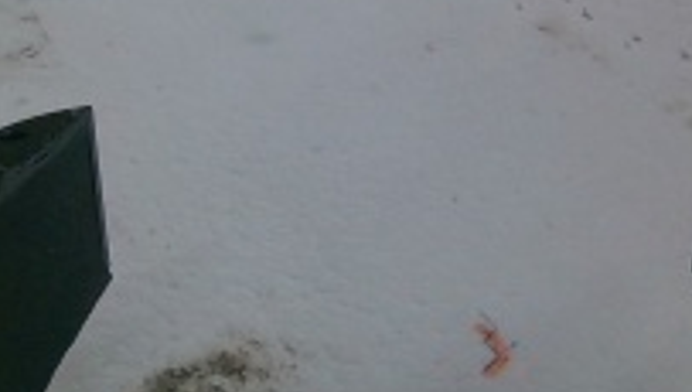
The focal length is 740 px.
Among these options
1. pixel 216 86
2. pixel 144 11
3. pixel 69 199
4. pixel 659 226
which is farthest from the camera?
pixel 144 11

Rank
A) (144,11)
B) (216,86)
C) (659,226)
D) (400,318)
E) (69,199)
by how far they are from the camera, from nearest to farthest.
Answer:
(69,199), (400,318), (659,226), (216,86), (144,11)

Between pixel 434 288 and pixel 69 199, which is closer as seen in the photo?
pixel 69 199

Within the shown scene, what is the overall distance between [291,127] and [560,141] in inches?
2.66

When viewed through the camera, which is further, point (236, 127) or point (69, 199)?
point (236, 127)

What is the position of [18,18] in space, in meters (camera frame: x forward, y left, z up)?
(0.206, 0.093, 0.051)

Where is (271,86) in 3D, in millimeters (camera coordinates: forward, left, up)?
(193, 20, 29)

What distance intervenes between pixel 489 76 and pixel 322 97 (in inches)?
1.86

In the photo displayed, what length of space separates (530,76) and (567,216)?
51 mm

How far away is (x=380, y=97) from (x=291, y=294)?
6.6 cm

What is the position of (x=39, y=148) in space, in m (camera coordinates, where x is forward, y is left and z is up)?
(0.089, 0.037, 0.006)

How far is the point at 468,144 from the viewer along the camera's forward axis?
0.183 meters

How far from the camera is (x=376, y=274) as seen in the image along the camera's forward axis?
155 mm

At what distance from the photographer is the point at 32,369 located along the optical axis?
0.083 metres

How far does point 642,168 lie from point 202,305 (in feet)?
0.361

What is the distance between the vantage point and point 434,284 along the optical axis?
154 mm

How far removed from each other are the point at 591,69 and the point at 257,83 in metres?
0.094

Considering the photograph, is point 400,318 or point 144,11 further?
point 144,11

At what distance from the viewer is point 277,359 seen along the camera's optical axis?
5.50 inches

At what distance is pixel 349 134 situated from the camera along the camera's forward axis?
0.183 meters

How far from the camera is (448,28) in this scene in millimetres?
216

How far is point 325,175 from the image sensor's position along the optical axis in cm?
17.3

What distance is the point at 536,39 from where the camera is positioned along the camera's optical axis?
216 millimetres
